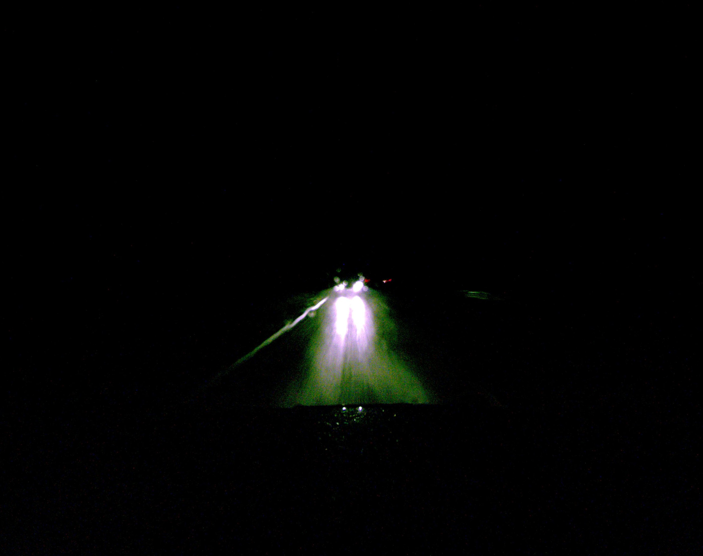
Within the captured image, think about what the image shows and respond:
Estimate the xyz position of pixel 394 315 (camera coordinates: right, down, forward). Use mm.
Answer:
(1808, 1520, 10771)

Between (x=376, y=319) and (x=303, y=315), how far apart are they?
314 centimetres

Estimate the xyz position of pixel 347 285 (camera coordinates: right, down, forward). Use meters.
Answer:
(-0.55, 0.48, 24.33)

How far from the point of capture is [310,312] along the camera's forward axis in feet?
39.2

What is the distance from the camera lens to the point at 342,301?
17.7 m

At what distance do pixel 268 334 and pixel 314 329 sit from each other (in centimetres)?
193

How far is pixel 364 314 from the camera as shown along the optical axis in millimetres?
11182

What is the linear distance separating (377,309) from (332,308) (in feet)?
8.49

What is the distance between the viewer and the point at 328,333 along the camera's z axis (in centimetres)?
775

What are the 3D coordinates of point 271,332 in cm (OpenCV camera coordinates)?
(-235, 150, 714)

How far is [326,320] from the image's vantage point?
9921 mm

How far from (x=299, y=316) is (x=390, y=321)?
12.5 ft

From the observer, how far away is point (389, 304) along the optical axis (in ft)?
50.2

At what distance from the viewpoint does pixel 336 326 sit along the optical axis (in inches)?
342

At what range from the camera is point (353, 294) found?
24.6 meters

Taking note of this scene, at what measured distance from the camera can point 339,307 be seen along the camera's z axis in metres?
14.1
